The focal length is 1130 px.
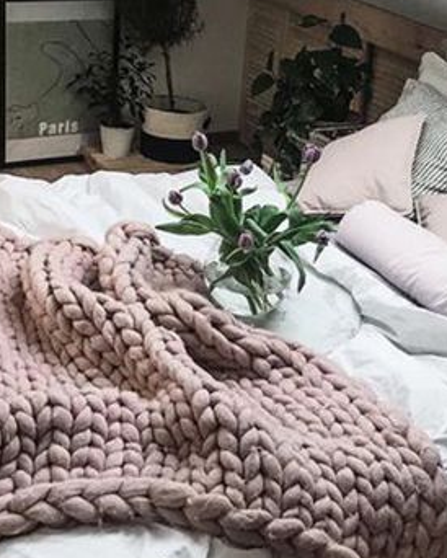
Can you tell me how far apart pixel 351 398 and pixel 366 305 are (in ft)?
1.55

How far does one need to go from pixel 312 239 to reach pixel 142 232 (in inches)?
14.6

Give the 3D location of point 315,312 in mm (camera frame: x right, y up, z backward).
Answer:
(202, -72, -2485)

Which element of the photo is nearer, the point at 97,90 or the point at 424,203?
the point at 424,203

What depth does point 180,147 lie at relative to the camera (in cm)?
477

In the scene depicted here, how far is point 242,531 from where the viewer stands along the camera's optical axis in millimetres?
1804

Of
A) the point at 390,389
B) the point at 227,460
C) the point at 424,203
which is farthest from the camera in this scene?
the point at 424,203

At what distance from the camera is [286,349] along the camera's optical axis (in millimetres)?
2173

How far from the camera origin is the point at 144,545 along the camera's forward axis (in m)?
1.78

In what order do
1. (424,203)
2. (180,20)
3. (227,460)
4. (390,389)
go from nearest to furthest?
(227,460) < (390,389) < (424,203) < (180,20)

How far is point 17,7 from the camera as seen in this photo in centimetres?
462

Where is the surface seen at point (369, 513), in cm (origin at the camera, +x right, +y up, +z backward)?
(24, -38, -189)

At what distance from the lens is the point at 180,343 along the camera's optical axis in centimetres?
207

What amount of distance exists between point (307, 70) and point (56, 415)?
8.21 feet

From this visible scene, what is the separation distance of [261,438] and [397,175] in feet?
4.70

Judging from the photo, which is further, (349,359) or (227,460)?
(349,359)

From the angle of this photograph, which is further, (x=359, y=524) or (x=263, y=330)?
(x=263, y=330)

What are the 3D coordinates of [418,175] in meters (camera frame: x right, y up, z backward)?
(0.54, 0.29, -3.14)

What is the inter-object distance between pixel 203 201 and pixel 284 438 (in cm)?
127

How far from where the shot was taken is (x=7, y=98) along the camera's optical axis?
4.76 meters

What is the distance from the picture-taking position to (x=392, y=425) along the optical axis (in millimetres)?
2023

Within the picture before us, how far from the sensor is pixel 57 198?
282 cm

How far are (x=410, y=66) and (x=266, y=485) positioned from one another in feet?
8.34
